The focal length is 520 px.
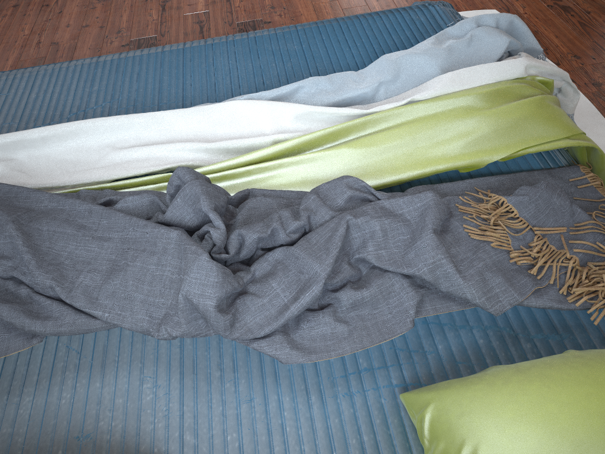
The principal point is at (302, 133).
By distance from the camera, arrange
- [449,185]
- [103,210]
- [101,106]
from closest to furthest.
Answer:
[103,210] < [449,185] < [101,106]

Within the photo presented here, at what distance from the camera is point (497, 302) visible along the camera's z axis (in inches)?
38.8

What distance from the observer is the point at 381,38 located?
1.84 metres

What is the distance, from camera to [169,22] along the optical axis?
266 cm

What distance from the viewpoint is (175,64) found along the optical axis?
1826 mm

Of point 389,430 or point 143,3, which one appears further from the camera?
point 143,3

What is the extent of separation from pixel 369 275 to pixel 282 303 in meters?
0.19

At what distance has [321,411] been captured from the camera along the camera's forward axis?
0.94m

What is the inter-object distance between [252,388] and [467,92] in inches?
36.5

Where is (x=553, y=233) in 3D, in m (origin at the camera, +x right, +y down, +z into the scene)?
(0.54, 0.22, 1.12)

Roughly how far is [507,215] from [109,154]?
1040mm

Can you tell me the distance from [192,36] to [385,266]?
1826 millimetres

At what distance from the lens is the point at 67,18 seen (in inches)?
110

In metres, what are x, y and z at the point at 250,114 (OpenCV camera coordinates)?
(-0.15, -0.05, 1.48)

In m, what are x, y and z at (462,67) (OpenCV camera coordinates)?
(0.50, -0.21, 1.60)

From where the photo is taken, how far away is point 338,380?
982 millimetres

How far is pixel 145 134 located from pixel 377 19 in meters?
0.96

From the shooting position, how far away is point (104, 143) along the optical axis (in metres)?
1.48

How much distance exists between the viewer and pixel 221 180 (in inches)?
51.2

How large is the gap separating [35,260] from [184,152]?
48cm

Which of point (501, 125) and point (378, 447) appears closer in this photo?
point (378, 447)

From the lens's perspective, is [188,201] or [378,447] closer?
[378,447]

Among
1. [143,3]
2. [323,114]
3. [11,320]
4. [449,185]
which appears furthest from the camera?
[143,3]
